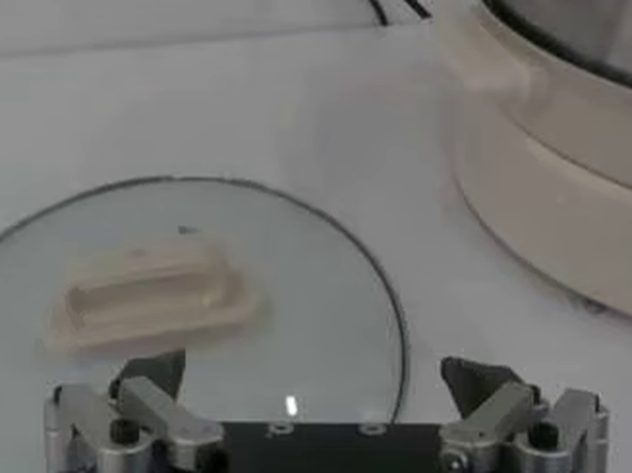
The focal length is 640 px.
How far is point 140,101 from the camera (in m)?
0.55

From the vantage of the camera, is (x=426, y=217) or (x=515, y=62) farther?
(x=426, y=217)

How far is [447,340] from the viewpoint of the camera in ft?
1.26

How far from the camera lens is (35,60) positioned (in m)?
0.59

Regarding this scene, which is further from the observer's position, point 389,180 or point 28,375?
point 389,180

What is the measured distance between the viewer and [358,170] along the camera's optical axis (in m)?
0.49

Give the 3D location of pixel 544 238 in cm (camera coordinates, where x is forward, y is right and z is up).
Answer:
(39.8, 13.9, -0.1)

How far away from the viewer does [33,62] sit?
59.1cm

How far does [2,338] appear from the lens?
1.186 ft

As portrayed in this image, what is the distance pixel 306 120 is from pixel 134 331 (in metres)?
0.27

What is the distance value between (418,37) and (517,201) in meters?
0.31

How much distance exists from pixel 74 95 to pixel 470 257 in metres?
0.37

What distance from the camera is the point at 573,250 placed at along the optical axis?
1.269 ft

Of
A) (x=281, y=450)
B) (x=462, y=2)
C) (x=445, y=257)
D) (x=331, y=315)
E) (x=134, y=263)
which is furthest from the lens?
(x=462, y=2)

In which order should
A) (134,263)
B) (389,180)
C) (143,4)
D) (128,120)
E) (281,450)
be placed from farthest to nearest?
(143,4) → (128,120) → (389,180) → (134,263) → (281,450)

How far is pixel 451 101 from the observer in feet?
1.88

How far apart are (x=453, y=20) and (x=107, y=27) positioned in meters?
0.36

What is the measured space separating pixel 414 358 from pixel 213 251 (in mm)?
133

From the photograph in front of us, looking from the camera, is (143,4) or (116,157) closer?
(116,157)

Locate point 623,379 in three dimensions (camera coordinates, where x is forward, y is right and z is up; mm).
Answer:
(370, 173, -80)

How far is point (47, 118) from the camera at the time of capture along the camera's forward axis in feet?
1.73

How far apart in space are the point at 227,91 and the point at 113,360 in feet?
0.98

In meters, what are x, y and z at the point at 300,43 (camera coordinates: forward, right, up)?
(0.636, -0.016, 0.195)
